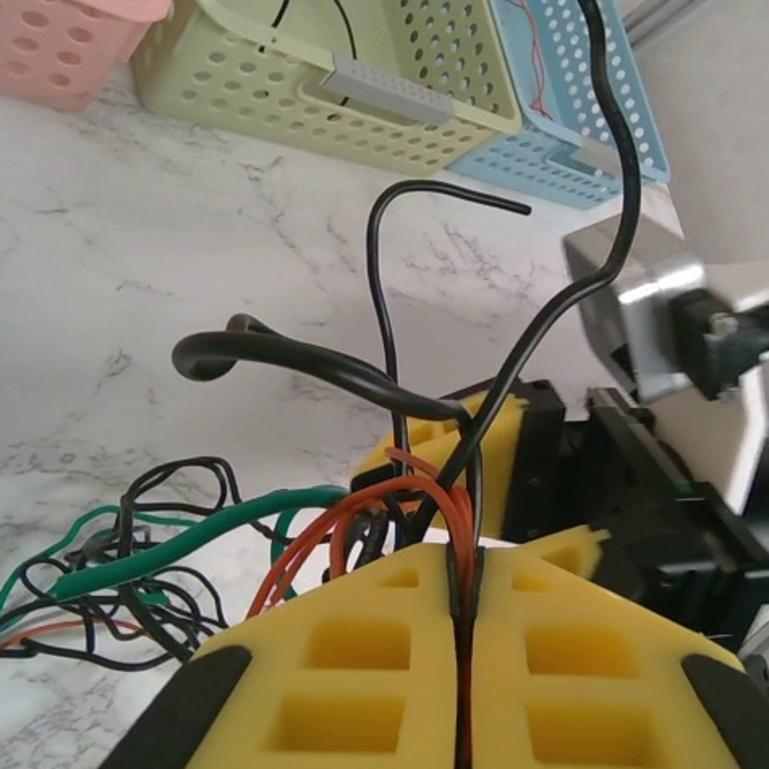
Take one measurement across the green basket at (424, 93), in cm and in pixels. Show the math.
True size ≈ 21.4 cm
Edges: (138, 88), (512, 88)
Size in the image = 512 − 138 = 374 px
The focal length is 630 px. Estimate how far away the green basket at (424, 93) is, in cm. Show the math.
Depth = focal length × true size / size in the image = 630 × 21.4 / 374 = 36.0 cm
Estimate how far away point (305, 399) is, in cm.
32.4
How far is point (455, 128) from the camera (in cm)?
37.6
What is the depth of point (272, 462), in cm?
30.2
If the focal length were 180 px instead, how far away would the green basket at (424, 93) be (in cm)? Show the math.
Depth = focal length × true size / size in the image = 180 × 21.4 / 374 = 10.3 cm
